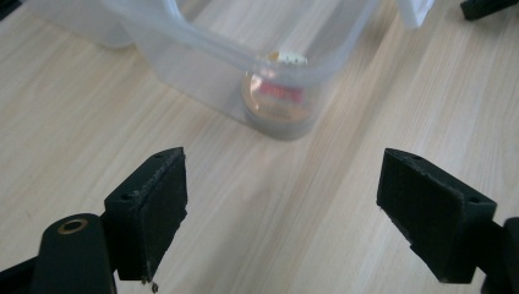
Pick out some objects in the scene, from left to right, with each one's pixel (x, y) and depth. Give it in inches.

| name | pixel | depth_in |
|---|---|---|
| black plastic object | [74, 255] | 2.5 |
| clear plastic container | [88, 18] | 11.9 |
| black plastic object | [142, 216] | 3.1 |
| clear plastic container | [267, 65] | 5.9 |
| black plastic object | [446, 222] | 3.2 |

